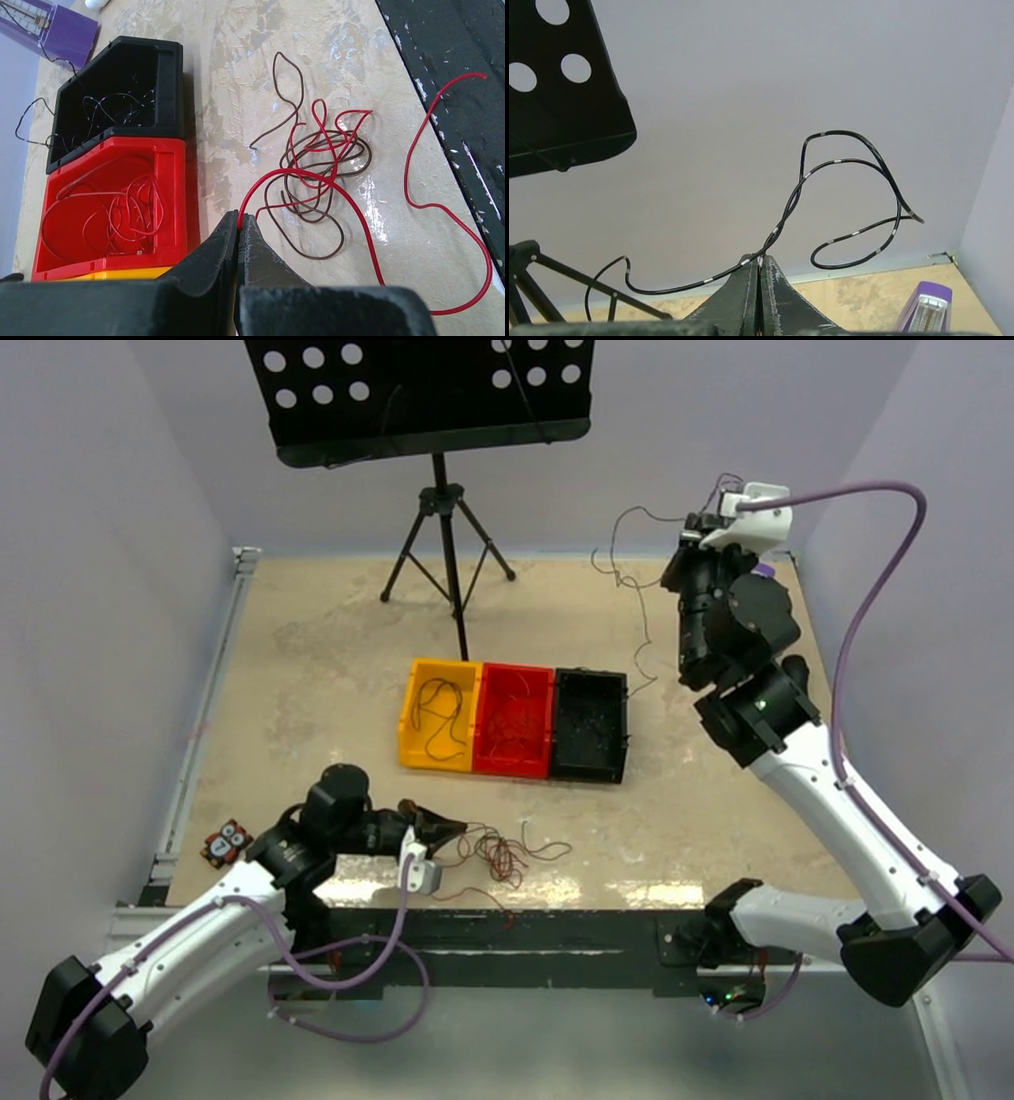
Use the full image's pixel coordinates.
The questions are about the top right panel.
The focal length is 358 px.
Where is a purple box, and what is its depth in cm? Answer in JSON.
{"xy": [926, 310], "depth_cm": 42.7}
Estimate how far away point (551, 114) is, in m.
0.298
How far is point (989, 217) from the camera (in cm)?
63.6
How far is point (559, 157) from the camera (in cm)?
30.4
